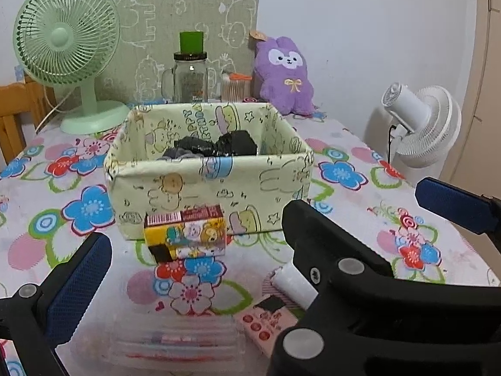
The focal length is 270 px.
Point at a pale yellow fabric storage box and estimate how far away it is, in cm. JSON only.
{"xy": [209, 184], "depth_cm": 23.8}
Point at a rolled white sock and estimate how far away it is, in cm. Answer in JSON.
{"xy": [293, 282], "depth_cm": 20.8}
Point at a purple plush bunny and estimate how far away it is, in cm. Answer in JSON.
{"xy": [284, 74], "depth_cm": 58.6}
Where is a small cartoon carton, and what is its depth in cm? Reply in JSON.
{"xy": [186, 232], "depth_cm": 22.8}
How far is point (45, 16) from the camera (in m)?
0.341
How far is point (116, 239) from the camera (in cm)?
26.8
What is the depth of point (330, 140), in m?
0.492
